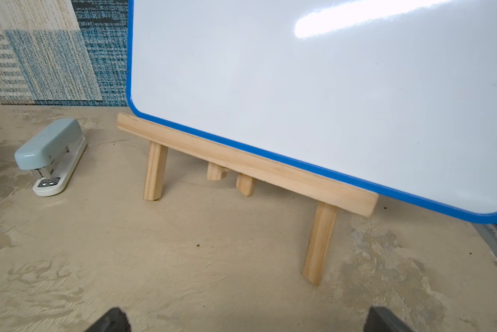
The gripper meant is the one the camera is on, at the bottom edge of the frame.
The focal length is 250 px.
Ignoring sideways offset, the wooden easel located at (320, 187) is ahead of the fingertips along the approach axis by 3 inches.
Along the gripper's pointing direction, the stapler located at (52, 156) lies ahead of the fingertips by 8 inches.
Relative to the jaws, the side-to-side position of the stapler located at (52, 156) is 8 inches left.
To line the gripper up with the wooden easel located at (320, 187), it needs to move 2 inches right.
